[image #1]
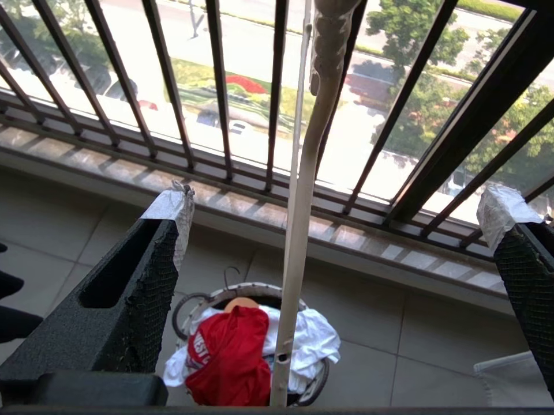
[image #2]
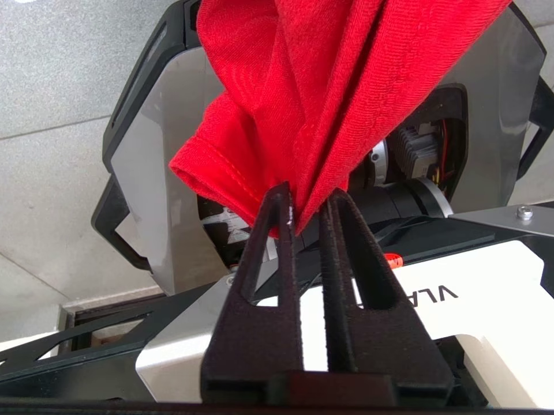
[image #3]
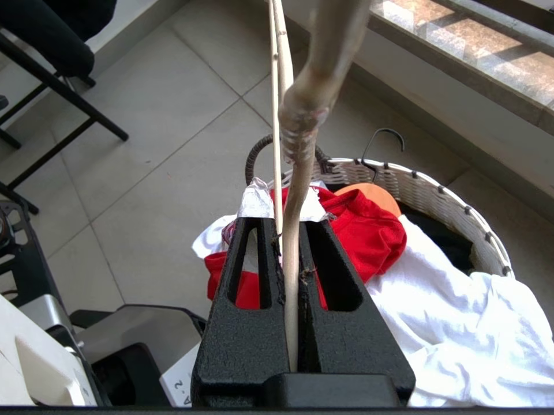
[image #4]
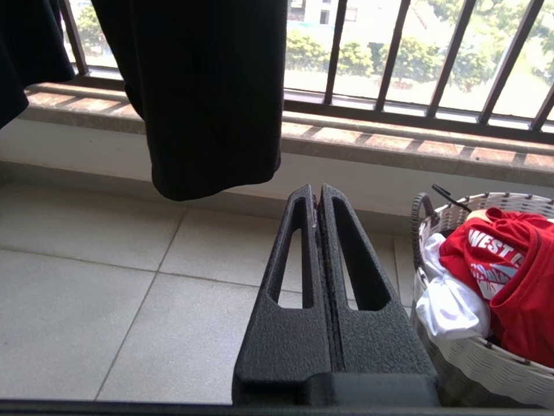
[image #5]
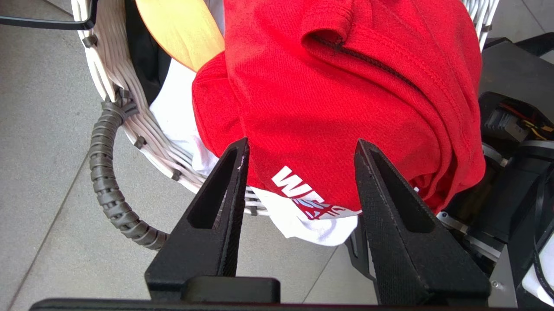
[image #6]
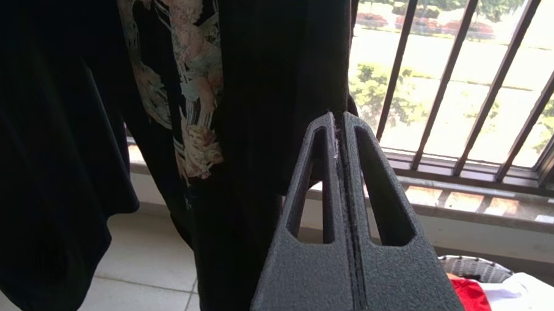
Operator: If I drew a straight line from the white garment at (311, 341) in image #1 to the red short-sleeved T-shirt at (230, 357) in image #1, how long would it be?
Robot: 20.4 cm
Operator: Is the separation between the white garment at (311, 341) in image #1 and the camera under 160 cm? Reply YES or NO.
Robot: YES
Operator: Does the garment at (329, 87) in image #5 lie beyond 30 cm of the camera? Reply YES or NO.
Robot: NO
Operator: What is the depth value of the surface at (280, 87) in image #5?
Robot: Looks like 16.3 cm.
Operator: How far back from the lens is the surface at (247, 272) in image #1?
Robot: Its depth is about 138.3 cm.
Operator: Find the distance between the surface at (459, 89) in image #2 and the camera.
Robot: Around 35.1 cm.
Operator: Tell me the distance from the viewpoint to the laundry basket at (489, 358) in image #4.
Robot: 47.1 cm.
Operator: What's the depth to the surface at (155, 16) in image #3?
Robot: The surface at (155, 16) in image #3 sits about 135.5 cm away.
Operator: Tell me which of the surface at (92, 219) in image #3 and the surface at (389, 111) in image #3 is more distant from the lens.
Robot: The surface at (92, 219) in image #3 lies farther out.
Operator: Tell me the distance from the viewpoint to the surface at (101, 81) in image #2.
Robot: The depth is 54.4 cm.
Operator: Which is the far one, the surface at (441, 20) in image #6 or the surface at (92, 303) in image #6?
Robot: The surface at (92, 303) in image #6, by depth.
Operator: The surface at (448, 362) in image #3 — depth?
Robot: Maybe 36.8 cm.
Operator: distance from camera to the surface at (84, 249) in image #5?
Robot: Approximately 51.8 cm.
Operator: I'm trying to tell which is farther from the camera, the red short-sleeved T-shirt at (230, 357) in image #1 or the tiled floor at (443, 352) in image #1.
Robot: The tiled floor is further away.
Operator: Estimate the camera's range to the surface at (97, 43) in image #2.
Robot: The surface at (97, 43) in image #2 sits about 49.6 cm away.
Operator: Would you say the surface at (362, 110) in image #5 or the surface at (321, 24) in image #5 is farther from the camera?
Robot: The surface at (362, 110) in image #5, by depth.
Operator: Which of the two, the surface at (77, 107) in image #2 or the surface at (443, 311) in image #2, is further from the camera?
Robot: Farther: the surface at (77, 107) in image #2
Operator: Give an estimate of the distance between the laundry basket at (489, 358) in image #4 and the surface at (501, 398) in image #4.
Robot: Around 11.3 cm, point to point.
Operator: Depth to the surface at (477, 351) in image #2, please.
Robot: Roughly 21.6 cm from the viewpoint.
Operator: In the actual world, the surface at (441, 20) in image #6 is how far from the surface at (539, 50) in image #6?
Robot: Estimated: 24.7 cm.
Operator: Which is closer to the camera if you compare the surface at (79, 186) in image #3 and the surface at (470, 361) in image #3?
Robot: That would be the surface at (470, 361) in image #3.
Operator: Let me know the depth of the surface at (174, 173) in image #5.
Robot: The camera is 23.3 cm from the surface at (174, 173) in image #5.
